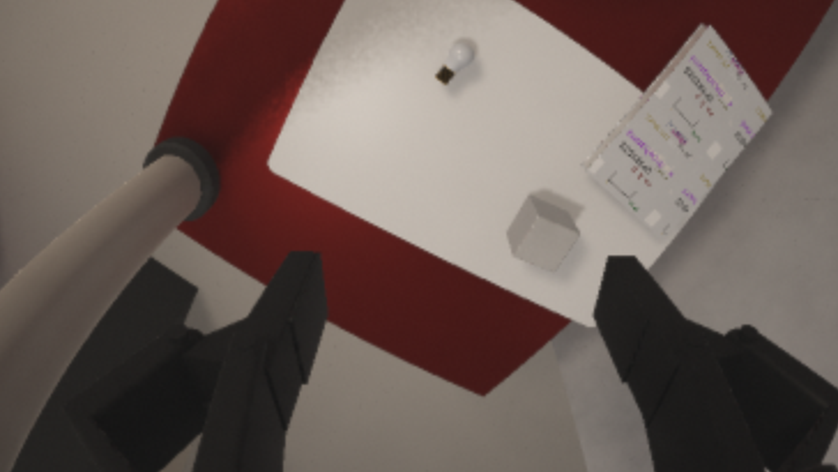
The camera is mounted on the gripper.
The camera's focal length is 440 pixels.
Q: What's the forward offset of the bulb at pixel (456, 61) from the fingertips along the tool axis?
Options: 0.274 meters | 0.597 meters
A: 0.274 meters
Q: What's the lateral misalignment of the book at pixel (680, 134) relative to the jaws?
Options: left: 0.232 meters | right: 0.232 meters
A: right: 0.232 meters
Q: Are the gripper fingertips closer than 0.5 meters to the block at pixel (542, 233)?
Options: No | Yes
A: Yes
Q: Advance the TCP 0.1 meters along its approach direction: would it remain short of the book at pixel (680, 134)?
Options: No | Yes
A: Yes
